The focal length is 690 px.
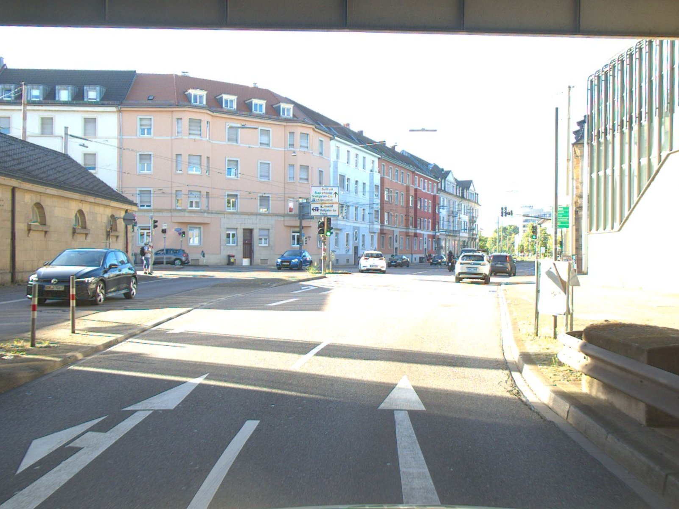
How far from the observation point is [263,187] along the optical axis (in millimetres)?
73148

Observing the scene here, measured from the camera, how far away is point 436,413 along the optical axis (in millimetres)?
6478

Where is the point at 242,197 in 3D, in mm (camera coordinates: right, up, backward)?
(-10057, 5666, -71861)

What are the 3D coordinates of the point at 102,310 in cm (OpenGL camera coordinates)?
(-577, -130, -1690)

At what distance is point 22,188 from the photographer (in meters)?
25.0

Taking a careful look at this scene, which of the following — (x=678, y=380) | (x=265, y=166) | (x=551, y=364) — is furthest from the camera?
(x=265, y=166)

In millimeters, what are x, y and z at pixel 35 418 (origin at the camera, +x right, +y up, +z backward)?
(-2820, -1446, -6484)

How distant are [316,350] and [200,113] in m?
61.0

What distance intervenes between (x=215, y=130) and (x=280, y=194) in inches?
376

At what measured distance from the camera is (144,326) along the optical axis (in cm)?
1340

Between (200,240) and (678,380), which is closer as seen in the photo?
(678,380)

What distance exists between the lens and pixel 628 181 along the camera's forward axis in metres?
28.7

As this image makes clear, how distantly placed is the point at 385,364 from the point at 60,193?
22.8m

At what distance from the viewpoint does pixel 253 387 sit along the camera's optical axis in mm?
7552

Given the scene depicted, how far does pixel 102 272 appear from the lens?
738 inches

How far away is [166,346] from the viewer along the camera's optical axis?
433 inches

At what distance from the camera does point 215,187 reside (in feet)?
230

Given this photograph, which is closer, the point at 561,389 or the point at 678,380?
the point at 678,380

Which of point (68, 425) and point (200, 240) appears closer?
point (68, 425)

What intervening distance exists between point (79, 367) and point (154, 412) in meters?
3.25

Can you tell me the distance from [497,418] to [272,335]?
265 inches

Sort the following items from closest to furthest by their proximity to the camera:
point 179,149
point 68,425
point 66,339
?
point 68,425, point 66,339, point 179,149

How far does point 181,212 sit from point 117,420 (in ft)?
207
